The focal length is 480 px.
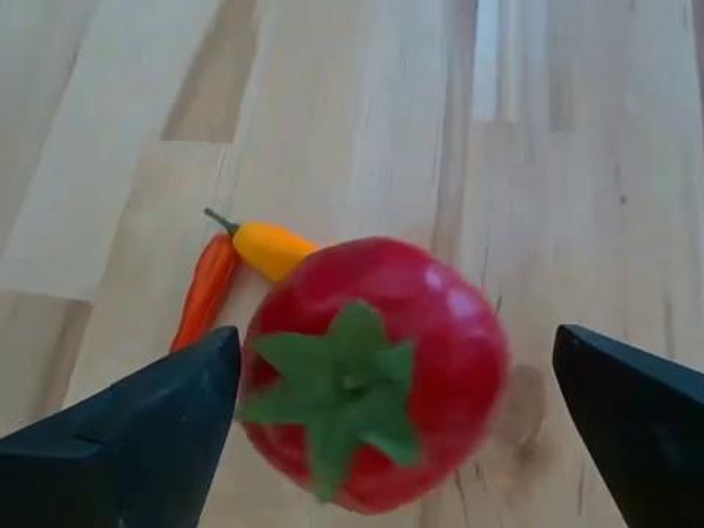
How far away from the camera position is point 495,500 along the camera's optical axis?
144 mm

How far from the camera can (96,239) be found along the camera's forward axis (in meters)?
0.183

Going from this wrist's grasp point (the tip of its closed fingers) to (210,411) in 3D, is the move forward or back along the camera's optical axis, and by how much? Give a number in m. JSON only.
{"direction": "back", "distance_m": 0.022}

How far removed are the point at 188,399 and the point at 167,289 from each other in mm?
105

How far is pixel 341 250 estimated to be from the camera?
0.361 feet

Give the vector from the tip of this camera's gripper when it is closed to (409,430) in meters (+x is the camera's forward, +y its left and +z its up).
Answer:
(-0.018, 0.001, -0.013)

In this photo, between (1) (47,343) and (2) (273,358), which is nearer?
(2) (273,358)

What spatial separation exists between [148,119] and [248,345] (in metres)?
0.135

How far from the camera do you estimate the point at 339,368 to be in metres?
0.094

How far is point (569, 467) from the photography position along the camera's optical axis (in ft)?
0.477

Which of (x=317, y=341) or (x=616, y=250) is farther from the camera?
(x=616, y=250)

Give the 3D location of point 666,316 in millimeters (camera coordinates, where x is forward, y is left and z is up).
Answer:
(156, -106, -17)

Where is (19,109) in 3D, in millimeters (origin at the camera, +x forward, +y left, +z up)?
(206, 143, 67)

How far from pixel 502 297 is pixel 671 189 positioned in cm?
7.5

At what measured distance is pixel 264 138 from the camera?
0.191 meters

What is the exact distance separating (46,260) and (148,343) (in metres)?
0.056

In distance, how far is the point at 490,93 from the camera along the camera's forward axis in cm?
18.8

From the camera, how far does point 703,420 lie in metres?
0.065

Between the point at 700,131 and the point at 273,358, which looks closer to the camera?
the point at 273,358

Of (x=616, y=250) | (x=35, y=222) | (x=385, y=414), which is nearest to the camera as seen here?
(x=385, y=414)

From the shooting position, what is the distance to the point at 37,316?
17.5 centimetres

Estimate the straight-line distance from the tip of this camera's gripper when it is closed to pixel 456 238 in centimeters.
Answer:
7.3

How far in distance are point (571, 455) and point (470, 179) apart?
0.327 ft

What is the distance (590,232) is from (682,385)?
103 mm

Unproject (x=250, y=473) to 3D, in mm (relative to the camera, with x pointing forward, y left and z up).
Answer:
(153, 33, -67)

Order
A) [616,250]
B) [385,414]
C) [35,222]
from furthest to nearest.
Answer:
1. [35,222]
2. [616,250]
3. [385,414]

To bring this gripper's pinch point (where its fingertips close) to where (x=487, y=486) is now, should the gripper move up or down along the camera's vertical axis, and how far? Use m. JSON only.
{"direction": "down", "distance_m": 0.050}
